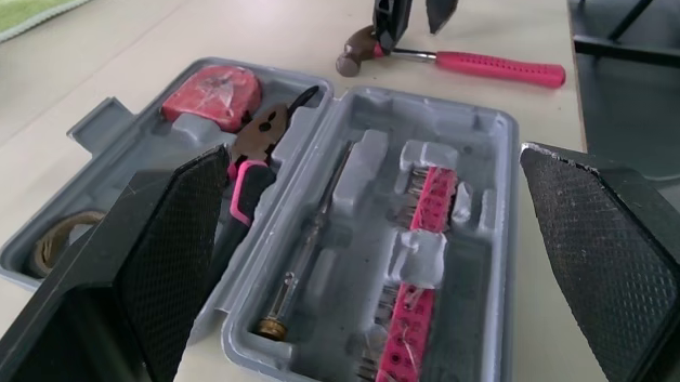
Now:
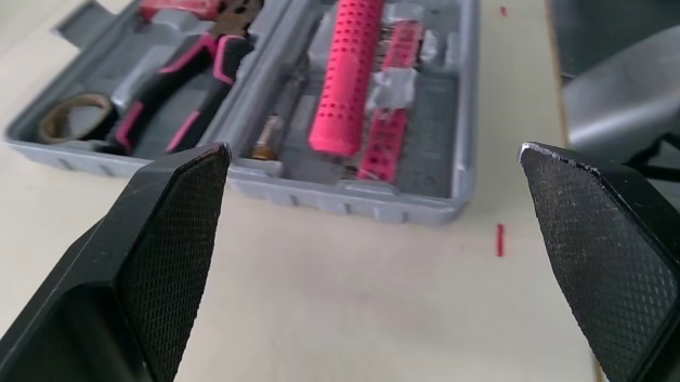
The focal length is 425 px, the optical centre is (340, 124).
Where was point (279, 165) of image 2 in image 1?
[291, 350]
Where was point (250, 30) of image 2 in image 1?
[273, 155]
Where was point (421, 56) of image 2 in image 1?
[453, 217]
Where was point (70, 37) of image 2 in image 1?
[86, 141]
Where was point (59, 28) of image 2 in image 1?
[75, 132]
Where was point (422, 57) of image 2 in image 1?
[454, 219]
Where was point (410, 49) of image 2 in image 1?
[442, 206]
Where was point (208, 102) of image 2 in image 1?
[220, 245]
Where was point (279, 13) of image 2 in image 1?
[306, 137]
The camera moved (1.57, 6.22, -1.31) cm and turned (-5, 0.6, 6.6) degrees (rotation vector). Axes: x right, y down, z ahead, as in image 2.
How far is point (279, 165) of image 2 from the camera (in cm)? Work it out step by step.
In image 1: (291, 350)
Lens distortion: small
With the camera's turn undone = (291, 350) rotated by (5, -0.6, -6.6) degrees = (312, 309)
Disparity in y = 309 − 165 = 144 px
Pixels from centre = 309 − 124 = 185 px
Depth = (focal length × move down − pixels from centre × move ahead) ÷ disparity = (425 × 6.22 − 185 × (-1.31)) ÷ 144 = (2643.5 − (-242.35)) ÷ 144 = 2885.85 ÷ 144 = 20.0 cm
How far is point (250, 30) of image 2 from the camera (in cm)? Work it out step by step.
In image 1: (273, 155)
Lens distortion: small
With the camera's turn undone = (273, 155) rotated by (5, -0.6, -6.6) degrees = (271, 126)
Disparity in y = 126 − 30 = 96 px
Pixels from centre = 126 − 124 = 2 px
Depth = (focal length × move down − pixels from centre × move ahead) ÷ disparity = (425 × 6.22 − 2 × (-1.31)) ÷ 96 = (2643.5 − (-2.62)) ÷ 96 = 2646.12 ÷ 96 = 27.6 cm
